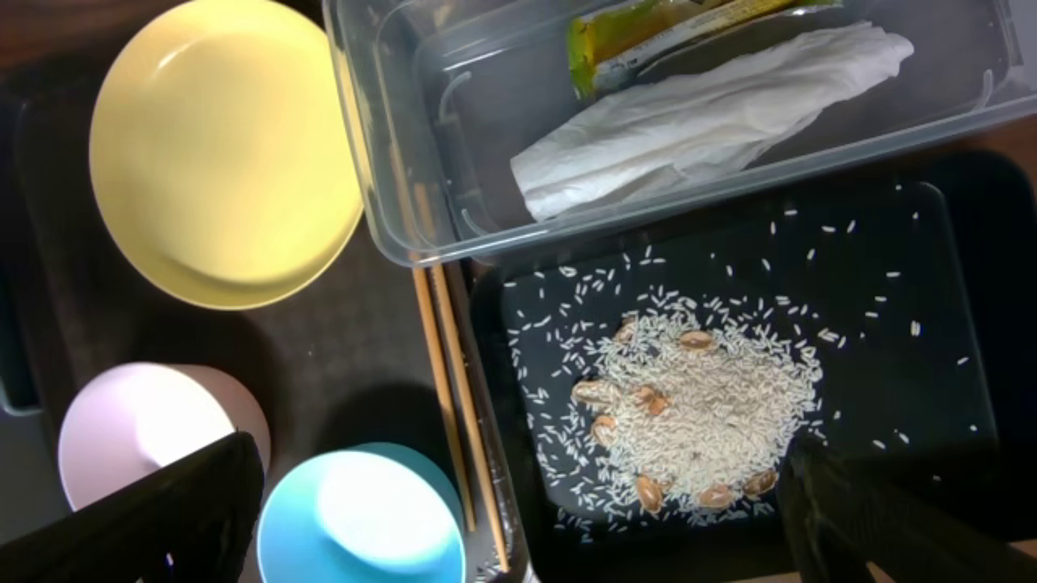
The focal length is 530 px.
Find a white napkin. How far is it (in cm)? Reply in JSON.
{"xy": [671, 135], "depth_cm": 26.7}
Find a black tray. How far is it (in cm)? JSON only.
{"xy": [898, 386], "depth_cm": 28.4}
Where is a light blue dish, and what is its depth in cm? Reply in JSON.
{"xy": [362, 510], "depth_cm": 33.1}
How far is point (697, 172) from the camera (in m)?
0.27
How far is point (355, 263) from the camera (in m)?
0.33
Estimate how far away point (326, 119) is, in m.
0.32
